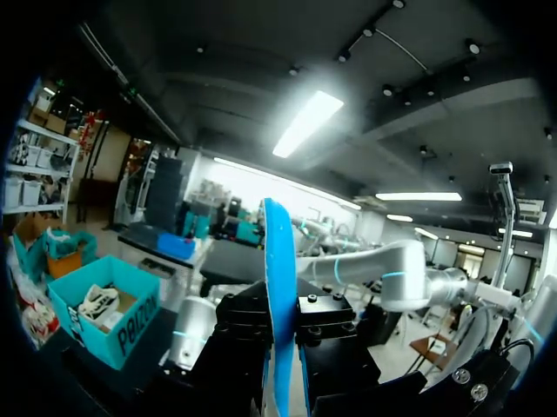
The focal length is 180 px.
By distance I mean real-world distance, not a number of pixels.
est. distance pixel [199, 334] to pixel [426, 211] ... 6.10 m.
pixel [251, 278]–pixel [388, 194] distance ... 3.77 m.
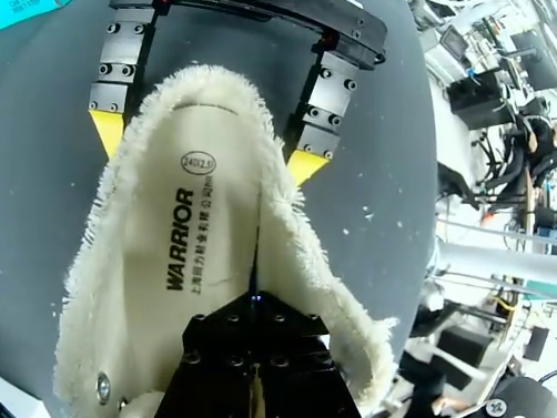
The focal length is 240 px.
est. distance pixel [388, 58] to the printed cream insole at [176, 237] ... 0.27 m.
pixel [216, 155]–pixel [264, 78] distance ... 0.08 m.
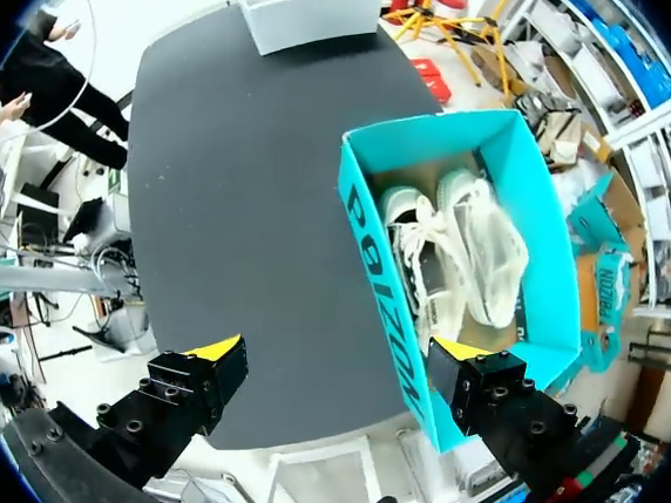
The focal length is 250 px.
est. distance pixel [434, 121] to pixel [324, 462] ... 1.54 m.
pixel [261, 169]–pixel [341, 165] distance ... 0.17 m.
